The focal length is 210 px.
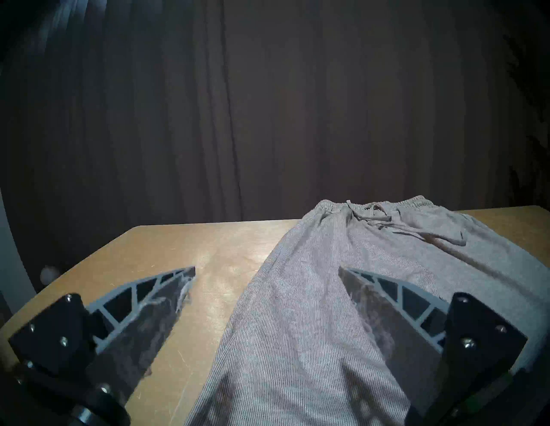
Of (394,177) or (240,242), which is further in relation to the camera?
(394,177)

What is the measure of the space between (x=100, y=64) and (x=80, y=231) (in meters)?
1.129

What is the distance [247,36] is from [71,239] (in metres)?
1.815

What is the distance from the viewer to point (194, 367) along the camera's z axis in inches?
6.52

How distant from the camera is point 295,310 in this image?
0.212m

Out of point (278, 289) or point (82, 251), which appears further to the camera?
point (82, 251)

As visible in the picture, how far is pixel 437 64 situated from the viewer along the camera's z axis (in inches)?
32.00

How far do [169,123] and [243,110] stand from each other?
0.397 metres

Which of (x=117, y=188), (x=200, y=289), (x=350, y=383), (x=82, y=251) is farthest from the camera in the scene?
(x=82, y=251)

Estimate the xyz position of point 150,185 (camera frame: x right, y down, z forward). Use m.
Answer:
(-0.698, -0.153, 1.148)

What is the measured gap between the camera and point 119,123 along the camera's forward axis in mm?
1047

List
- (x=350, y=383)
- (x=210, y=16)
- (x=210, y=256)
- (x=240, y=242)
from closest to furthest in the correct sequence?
(x=350, y=383) < (x=210, y=256) < (x=240, y=242) < (x=210, y=16)

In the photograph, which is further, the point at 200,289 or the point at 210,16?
the point at 210,16

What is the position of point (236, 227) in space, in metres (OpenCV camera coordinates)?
(-0.082, 0.035, 0.478)

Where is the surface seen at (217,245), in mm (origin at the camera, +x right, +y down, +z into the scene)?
(-105, 64, 397)

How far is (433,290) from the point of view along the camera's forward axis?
0.205 m

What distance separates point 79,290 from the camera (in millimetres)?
271

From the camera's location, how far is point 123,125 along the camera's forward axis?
1049 millimetres

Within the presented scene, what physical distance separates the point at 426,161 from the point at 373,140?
0.980 feet

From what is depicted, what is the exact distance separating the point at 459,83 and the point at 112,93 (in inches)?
72.53

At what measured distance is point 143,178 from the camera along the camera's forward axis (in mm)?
1139

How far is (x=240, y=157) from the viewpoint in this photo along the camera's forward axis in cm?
107.3

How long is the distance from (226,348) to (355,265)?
0.651ft
